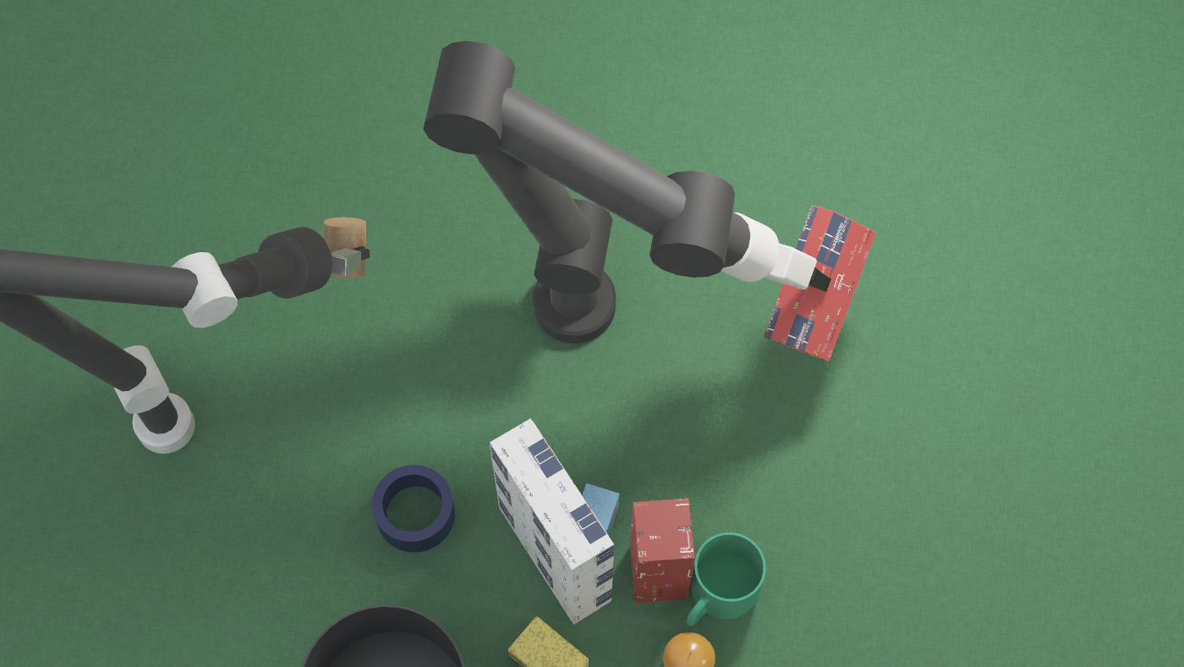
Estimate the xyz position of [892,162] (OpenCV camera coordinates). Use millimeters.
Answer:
(425, -242, 2507)

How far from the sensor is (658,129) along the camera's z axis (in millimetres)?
2528

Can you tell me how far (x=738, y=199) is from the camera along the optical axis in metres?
2.48

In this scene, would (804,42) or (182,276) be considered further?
(804,42)

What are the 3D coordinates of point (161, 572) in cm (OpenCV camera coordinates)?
(-55.1, 30.5, 226.9)

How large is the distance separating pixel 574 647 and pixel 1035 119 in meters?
1.01

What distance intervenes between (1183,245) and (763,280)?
1.924 ft

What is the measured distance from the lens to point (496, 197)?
248.4 cm

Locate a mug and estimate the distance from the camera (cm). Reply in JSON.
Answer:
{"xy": [726, 576], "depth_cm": 226.3}

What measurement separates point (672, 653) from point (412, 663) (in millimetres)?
327

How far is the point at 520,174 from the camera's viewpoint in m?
2.04

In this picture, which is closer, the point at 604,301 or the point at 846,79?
the point at 604,301

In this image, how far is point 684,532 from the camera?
2.10m

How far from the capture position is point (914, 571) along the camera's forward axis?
2271 millimetres

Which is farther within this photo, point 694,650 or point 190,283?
point 694,650

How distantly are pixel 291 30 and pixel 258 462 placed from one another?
26.27 inches

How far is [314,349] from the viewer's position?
94.18 inches

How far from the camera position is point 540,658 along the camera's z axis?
2.19m
